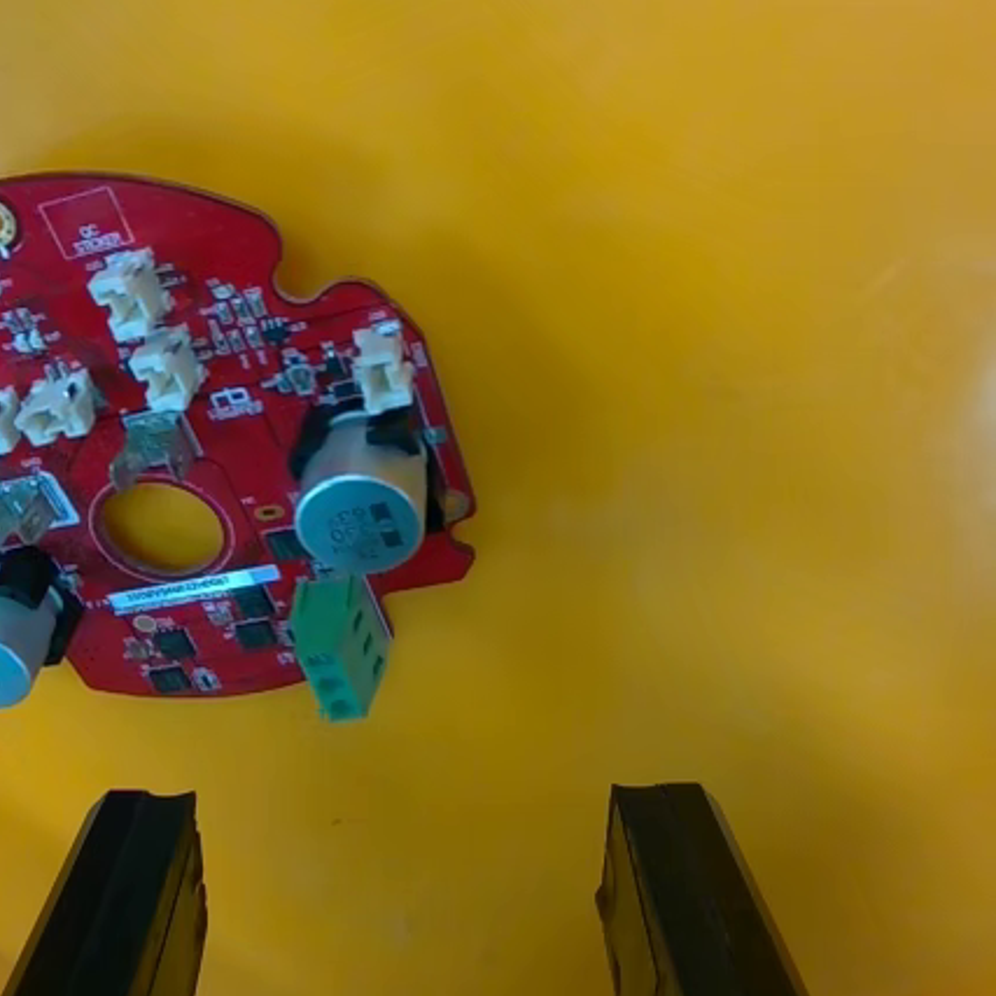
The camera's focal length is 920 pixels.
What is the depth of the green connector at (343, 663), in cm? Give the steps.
Actual size ≈ 2.0 cm
Endpoints: (328, 579), (353, 717)
Size in the image = √((353 - 328)² + (717 - 579)²) = 140 px
Depth = focal length × actual size / size in the image = 920 × 2.0 / 140 = 13.1 cm
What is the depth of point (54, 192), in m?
0.10
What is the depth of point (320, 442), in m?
0.12
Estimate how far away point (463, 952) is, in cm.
17.9
